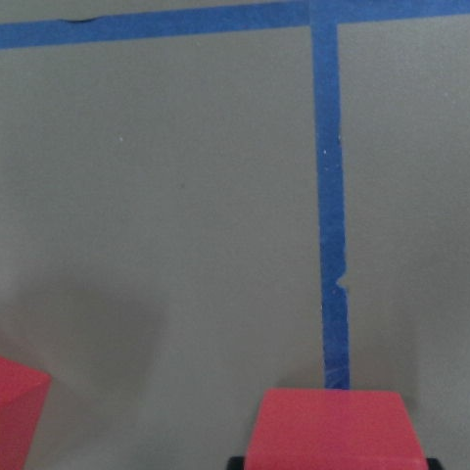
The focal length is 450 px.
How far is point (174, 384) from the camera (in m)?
0.18
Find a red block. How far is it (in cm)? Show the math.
Pixel: (310, 430)
Edges: (255, 429), (412, 429)
Size in pixels = 412 - 255 = 157 px
Real size ~ 5.1 cm
Distance = focal length * real size / size in pixels = 450 * 5.1 / 157 = 14.6 cm
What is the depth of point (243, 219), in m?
0.18
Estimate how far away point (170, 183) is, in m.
0.18
